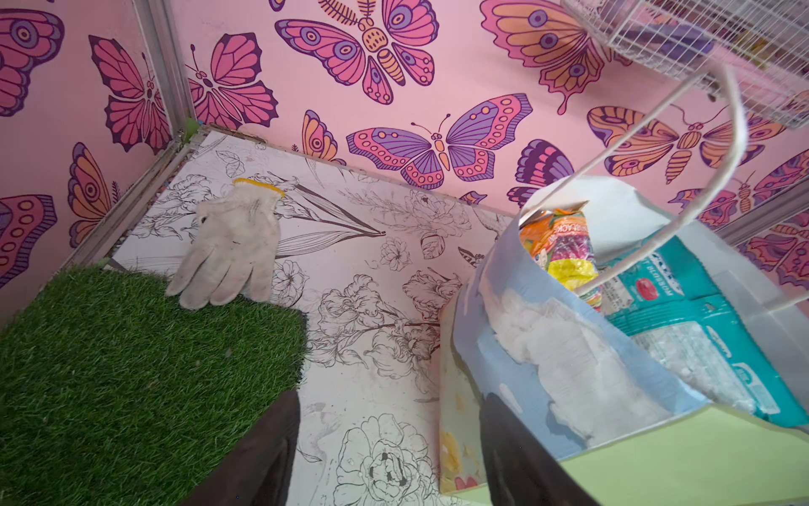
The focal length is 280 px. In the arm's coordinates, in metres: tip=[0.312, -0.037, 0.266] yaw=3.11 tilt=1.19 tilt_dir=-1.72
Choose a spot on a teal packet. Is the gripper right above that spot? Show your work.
Teal packet: pixel (692, 334)
Spot straight below the gripper: (312, 475)
Offset right in the picture ≈ 0.231 m
Offset up in the picture ≈ 0.063 m
Picture right, in the arm's axes = (cos(yaw), sin(yaw)) = (cos(3.11), sin(3.11)) = (-1.000, 0.032)
Picture up, in the arm's axes = (-sin(yaw), cos(yaw)) = (-0.032, -1.000)
Move = offset right × picture right + offset up × picture up = 0.231 × (-1.000, 0.032) + 0.063 × (-0.032, -1.000) = (-0.233, -0.056) m
Target = tip + move = (0.312, -0.037) + (-0.233, -0.056) = (0.079, -0.093) m
Distance to move = √((-0.233)² + (-0.056)²) = 0.240 m
Lined up (within 0.02 m)? 0.240 ≥ 0.02, so no
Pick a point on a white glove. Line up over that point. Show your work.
White glove: pixel (234, 246)
Spot straight below the gripper: (312, 475)
Offset right in the picture ≈ -0.144 m
Offset up in the picture ≈ 0.233 m
Picture right, in the arm's axes = (cos(yaw), sin(yaw)) = (cos(3.11), sin(3.11)) = (-1.000, 0.032)
Picture up, in the arm's axes = (-sin(yaw), cos(yaw)) = (-0.032, -1.000)
Move = offset right × picture right + offset up × picture up = -0.144 × (-1.000, 0.032) + 0.233 × (-0.032, -1.000) = (0.137, -0.238) m
Target = tip + move = (0.312, -0.037) + (0.137, -0.238) = (0.449, -0.275) m
Distance to move = √(0.137² + (-0.238)²) = 0.275 m
Already lined up (within 0.02 m)? 0.275 ≥ 0.02, so no
